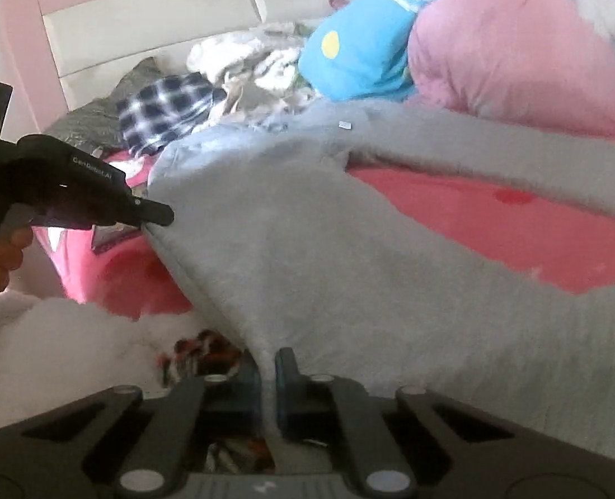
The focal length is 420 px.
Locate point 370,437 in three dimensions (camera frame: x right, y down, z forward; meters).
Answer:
(0.012, 0.034, 0.070)

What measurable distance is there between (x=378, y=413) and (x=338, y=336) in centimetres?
9.2

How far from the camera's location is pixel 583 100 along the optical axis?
42.2cm

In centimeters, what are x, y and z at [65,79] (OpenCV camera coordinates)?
(-63.2, -47.1, 91.9)

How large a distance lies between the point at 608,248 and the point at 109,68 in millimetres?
1162

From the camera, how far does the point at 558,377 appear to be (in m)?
0.14

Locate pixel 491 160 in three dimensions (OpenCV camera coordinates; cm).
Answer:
(17.3, -8.5, 36.1)

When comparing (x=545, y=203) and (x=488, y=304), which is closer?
(x=488, y=304)

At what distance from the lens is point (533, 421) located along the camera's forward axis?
12.7cm

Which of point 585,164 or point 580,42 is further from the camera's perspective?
point 580,42

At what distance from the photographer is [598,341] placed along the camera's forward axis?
0.14 m

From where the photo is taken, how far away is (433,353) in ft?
0.51

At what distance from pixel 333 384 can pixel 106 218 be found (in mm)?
245

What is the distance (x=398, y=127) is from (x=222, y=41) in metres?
0.65

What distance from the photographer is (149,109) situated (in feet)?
2.74

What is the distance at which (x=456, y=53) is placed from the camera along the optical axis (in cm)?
52.6

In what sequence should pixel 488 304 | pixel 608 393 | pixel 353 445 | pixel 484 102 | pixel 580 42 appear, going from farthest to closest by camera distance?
pixel 484 102
pixel 580 42
pixel 488 304
pixel 608 393
pixel 353 445

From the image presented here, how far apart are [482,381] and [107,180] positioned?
0.26 m

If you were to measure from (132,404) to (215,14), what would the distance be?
1.30m

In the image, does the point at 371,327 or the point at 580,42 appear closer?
the point at 371,327

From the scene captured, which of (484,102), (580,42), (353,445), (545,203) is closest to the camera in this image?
(353,445)

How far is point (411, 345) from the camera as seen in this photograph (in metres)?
0.16

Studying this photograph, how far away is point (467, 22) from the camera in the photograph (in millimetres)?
502
